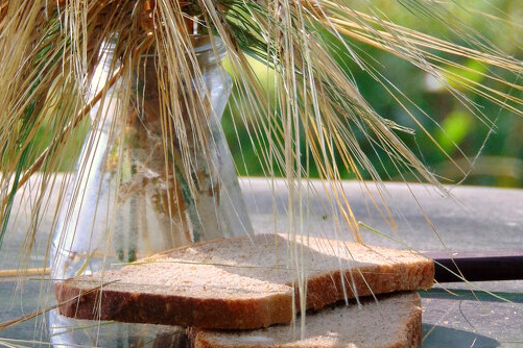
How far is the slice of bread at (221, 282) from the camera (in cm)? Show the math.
Edge pixels: (59, 313), (424, 256)
True size ≈ 13.6 cm
Apparent size = √((424 - 59)² + (313 - 256)²) = 369 px
Focal length ≈ 2790 px
Depth = focal length × true size / apparent size = 2790 × 13.6 / 369 = 102.8 cm
